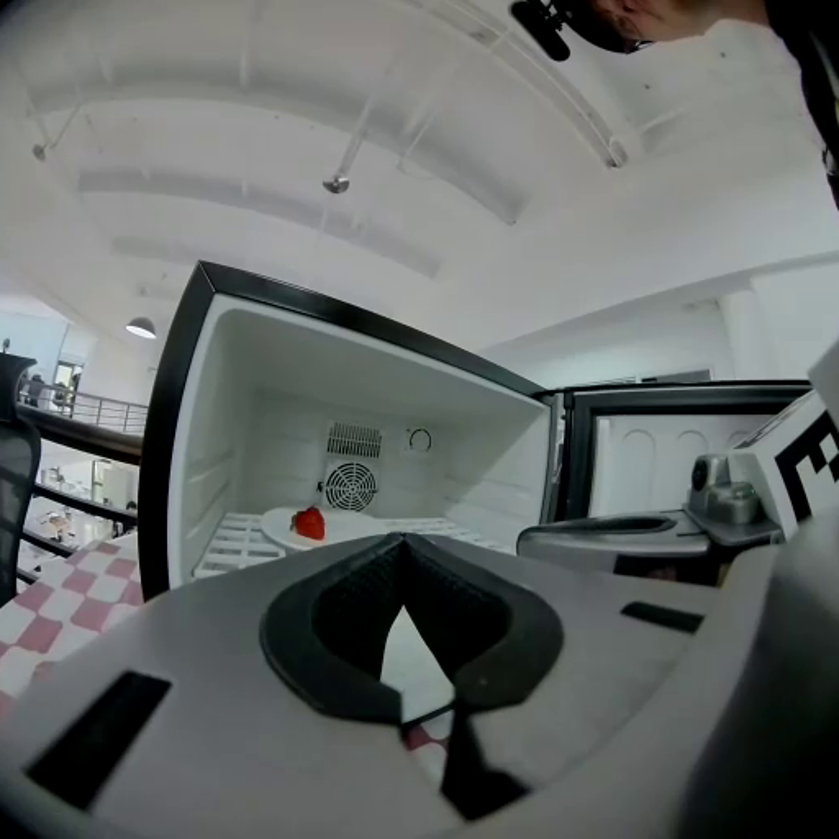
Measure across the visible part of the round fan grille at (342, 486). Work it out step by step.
True size: about 7.9 cm
Endpoints: (325, 486), (376, 486)
Size in pixels = 376 - 325 = 51 px
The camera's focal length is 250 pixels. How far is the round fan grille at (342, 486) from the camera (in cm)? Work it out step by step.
Distance = focal length * true size / size in pixels = 250 * 7.9 / 51 = 38.7 cm
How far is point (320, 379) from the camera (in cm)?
27.5
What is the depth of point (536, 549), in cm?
12.7
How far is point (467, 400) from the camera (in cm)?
29.4
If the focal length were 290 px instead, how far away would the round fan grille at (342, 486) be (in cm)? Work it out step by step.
Distance = focal length * true size / size in pixels = 290 * 7.9 / 51 = 44.9 cm
